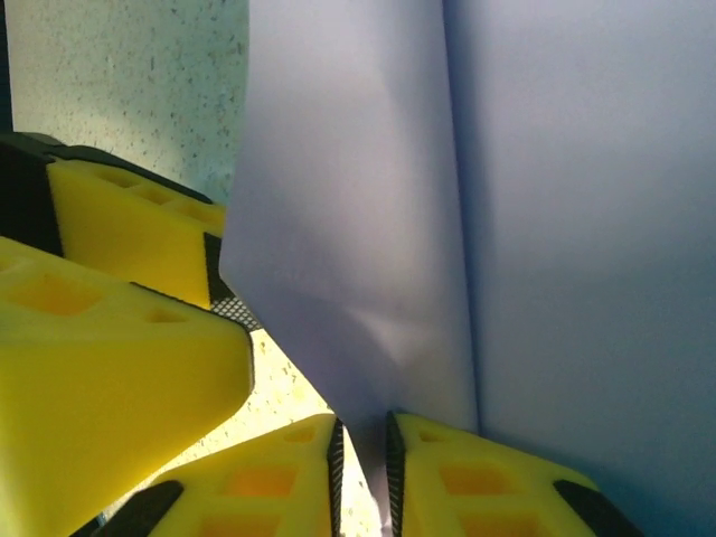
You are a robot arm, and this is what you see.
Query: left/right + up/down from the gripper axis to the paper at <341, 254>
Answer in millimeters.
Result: left 5 mm / up 38 mm
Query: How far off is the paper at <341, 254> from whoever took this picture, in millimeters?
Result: 84 mm
